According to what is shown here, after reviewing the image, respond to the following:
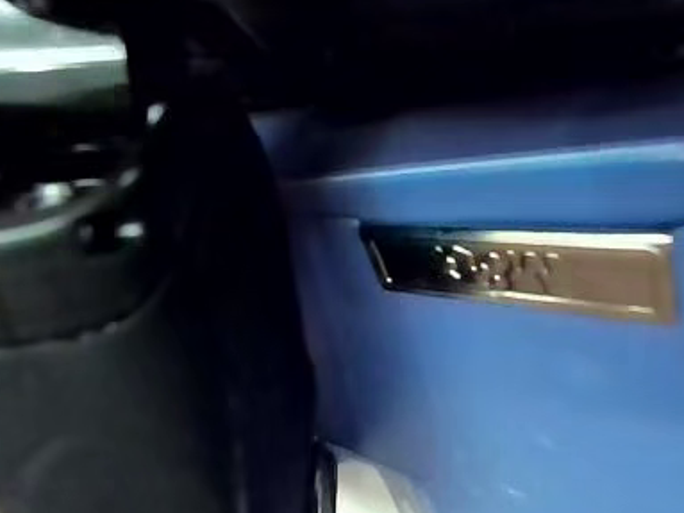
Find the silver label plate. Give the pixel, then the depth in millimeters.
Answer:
[522,272], 66 millimeters

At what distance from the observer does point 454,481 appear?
0.097m

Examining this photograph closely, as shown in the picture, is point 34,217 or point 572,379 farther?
point 572,379

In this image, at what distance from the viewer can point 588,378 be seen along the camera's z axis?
0.234 feet

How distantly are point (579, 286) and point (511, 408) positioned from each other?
26 mm

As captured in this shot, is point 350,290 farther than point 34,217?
Yes

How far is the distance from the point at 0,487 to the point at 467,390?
0.060 metres

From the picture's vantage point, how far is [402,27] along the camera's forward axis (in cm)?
5.9

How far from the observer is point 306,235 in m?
0.078

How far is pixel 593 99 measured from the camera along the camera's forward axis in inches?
2.46

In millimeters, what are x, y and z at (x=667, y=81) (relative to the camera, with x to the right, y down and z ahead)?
(37, -20, 60)

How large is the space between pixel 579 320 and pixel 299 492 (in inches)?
1.81

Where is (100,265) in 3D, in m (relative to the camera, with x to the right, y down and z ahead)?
(-0.021, 0.001, 0.048)

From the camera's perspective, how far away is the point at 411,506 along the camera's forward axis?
4.27 inches

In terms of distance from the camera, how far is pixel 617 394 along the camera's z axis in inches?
2.79

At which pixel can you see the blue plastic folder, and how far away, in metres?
[574, 472], 0.083 metres

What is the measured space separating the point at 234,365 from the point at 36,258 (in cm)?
2.4

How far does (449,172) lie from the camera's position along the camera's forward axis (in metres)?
0.064
